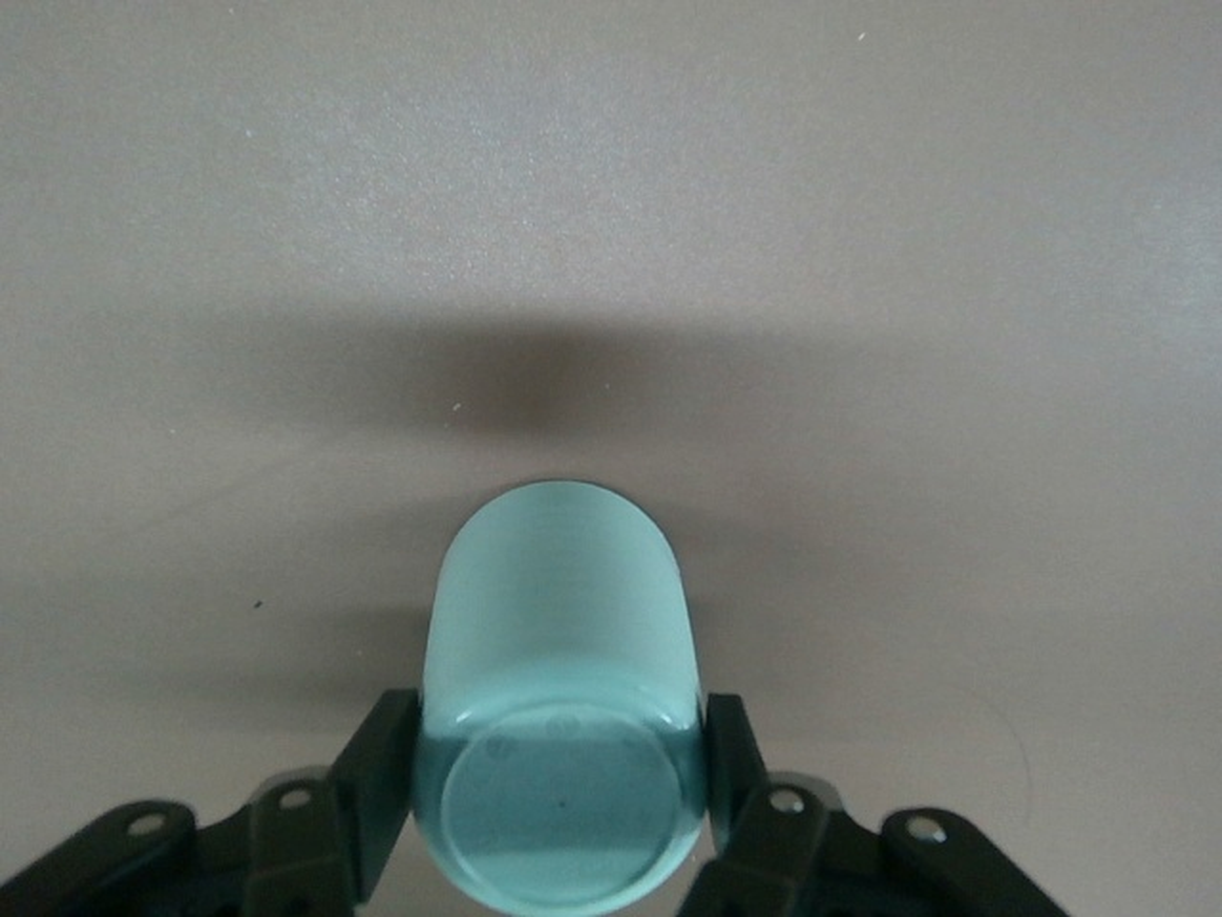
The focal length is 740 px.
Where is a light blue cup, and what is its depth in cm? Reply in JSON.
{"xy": [558, 753], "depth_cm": 13.3}
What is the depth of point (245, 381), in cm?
19.4
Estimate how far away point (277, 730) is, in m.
0.22
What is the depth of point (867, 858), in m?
0.11
